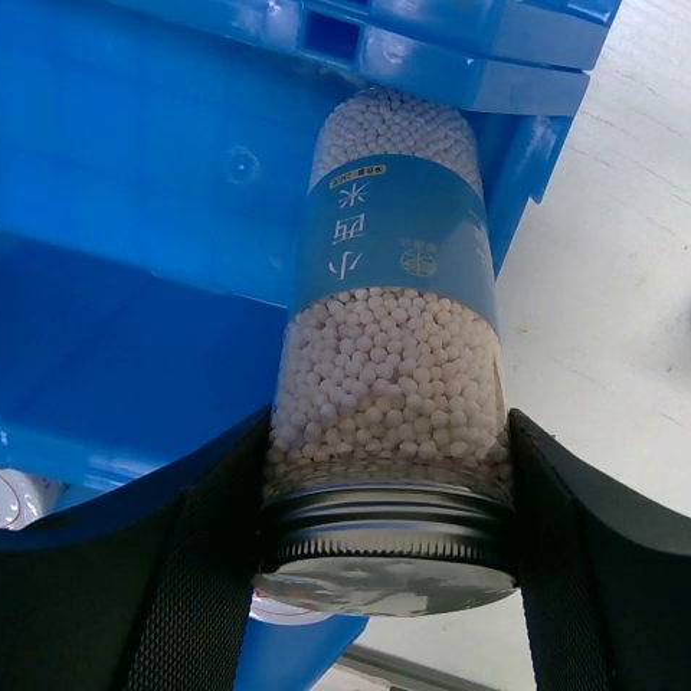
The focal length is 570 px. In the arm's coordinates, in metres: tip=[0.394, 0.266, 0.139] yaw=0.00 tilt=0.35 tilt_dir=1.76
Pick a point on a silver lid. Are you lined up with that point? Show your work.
Silver lid: at (392, 550)
Going straight down, the gripper lands at: (392, 416)
Gap right in the image ≈ 0.006 m
Gap up in the image ≈ 0.013 m (measured in the arm's xy plane; from this camera angle, the point appears below the landing spot)
Image right, in the arm's axes = (cos(yaw), sin(yaw)) = (cos(0.00), sin(0.00)) = (1.000, 0.000)
Image up, in the arm's axes = (-sin(yaw), cos(yaw)) = (0.000, 1.000)
Move = gap right × image right + gap up × image up = 0.006 × (1.000, 0.000) + 0.013 × (0.000, 1.000) = (0.006, 0.013) m
Target = tip + move = (0.394, 0.266) + (0.006, 0.013) = (0.400, 0.279) m
Length of the move = √(0.006² + 0.013²) = 0.014 m
Lined up (within 0.02 m)? 0.014 < 0.02, so yes
